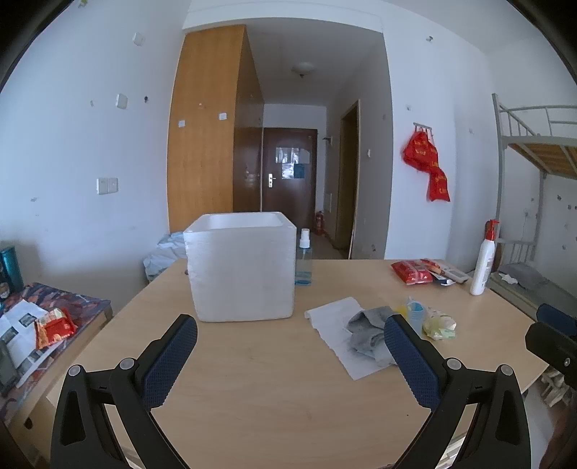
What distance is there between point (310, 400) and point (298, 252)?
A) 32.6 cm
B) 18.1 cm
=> A
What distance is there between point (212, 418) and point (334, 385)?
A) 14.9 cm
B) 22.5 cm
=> A
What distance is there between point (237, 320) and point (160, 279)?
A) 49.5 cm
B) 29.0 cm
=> B
